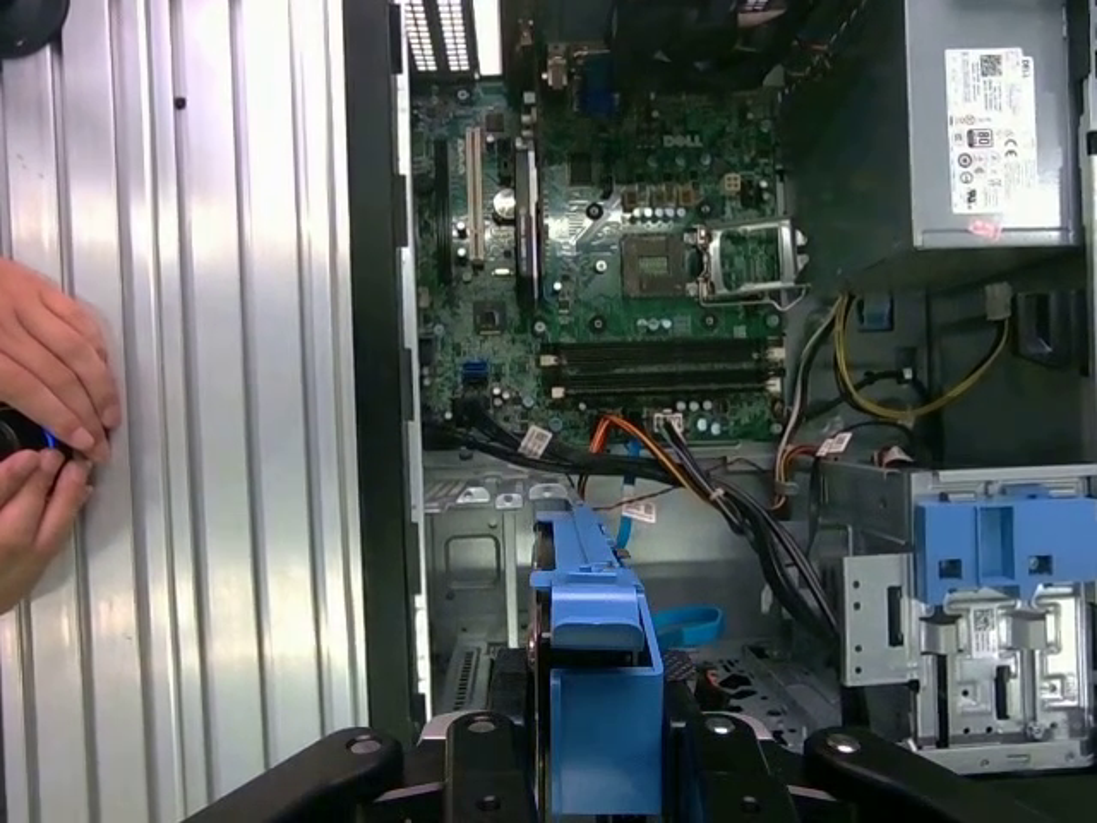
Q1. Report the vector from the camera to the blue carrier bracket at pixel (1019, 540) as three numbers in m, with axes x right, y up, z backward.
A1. 0.217, -0.055, -0.308

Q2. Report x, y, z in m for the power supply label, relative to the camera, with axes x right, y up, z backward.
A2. 0.212, 0.161, -0.318

